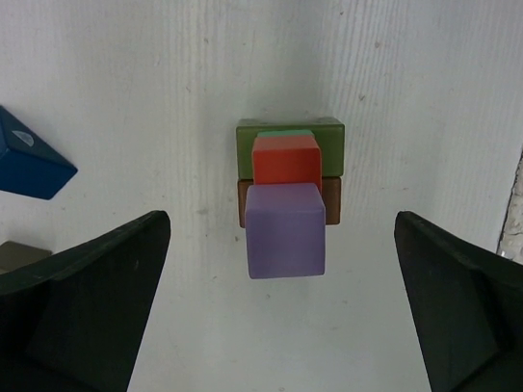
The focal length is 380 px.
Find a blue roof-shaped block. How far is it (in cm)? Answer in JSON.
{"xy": [23, 166], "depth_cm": 20.7}
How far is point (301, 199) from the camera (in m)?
0.150
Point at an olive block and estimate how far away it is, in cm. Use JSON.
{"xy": [12, 254], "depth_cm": 23.1}
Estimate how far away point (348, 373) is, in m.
0.293
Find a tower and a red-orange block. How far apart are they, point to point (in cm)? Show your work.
Tower: pixel (285, 229), depth ≈ 14.5 cm
Red-orange block: pixel (286, 162), depth ≈ 16.2 cm
Difference in the image plane ≈ 2.7 cm
Depth difference = 16.2 - 14.5 = 1.7 cm
Straight-line distance = √(difference in the image plane² + depth difference²) = √(2.7² + 1.7²) = 3.2 cm
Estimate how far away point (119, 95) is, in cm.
22.1
